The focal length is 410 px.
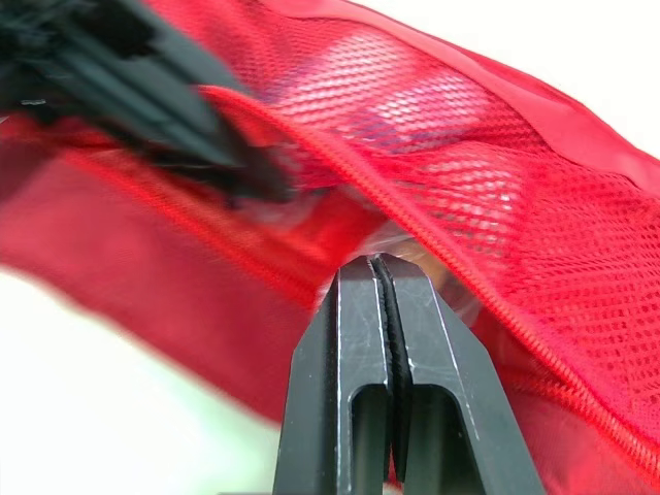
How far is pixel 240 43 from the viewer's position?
0.15m

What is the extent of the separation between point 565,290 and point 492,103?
7.9 cm

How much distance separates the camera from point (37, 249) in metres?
0.12

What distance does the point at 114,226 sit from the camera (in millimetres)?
121

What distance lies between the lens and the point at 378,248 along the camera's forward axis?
11.8 cm

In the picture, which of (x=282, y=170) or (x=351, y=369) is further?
(x=282, y=170)

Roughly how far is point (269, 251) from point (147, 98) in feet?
0.18

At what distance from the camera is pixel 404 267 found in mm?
79

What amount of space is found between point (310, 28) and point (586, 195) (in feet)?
0.41

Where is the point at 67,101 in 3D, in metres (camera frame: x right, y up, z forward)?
(-0.075, 0.042, 0.115)

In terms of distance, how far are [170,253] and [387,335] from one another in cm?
8.0

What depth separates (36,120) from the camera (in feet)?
0.41

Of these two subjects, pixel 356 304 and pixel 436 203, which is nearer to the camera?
pixel 356 304

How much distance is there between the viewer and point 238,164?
0.378ft

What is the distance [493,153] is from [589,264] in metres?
0.05

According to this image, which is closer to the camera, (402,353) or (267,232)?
(402,353)

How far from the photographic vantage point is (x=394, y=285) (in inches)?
2.88

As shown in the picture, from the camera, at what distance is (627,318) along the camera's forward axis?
0.11m

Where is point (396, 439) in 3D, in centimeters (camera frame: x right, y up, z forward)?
(1.0, -3.0, 6.3)

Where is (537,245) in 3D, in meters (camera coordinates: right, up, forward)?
(0.065, 0.000, 0.124)

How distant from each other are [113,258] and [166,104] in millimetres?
46
